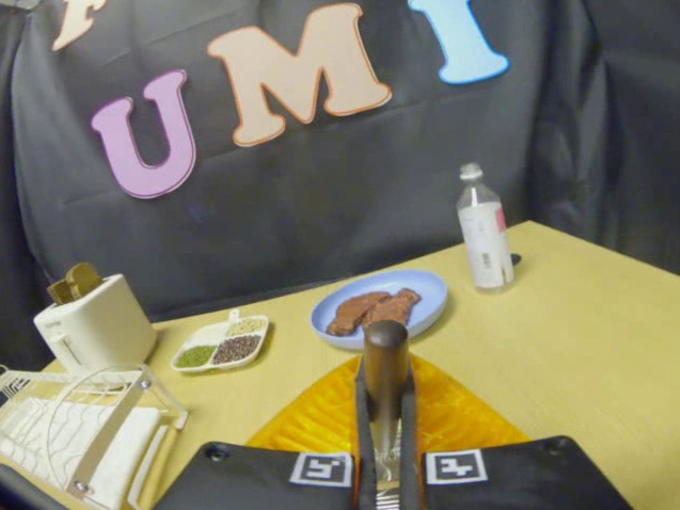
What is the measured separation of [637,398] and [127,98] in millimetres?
1116

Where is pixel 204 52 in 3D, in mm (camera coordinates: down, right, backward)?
(-532, -346, -653)

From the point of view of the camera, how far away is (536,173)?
65.9 centimetres

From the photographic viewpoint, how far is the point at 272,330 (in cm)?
53.8

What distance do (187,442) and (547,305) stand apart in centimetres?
46.2

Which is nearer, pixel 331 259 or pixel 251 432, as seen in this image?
pixel 251 432

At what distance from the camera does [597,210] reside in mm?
654

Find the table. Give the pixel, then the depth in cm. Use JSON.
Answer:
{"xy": [636, 370], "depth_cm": 21.2}

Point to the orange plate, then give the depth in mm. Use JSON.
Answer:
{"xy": [316, 424], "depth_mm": 98}

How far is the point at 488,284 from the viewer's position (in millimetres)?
441

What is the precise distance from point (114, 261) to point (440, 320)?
2.826ft

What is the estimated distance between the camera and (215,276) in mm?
829

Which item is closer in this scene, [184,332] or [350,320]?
[350,320]

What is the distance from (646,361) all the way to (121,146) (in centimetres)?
108.3

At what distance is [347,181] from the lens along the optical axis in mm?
735

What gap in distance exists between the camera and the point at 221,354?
47.0cm

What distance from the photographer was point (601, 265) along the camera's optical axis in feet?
1.315

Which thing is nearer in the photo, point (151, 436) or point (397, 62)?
point (151, 436)

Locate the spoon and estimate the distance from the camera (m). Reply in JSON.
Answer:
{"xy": [385, 381], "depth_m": 0.107}

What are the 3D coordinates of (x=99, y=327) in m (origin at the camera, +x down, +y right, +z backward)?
(0.133, -0.367, -0.426)

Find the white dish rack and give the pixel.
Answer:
[65, 429]
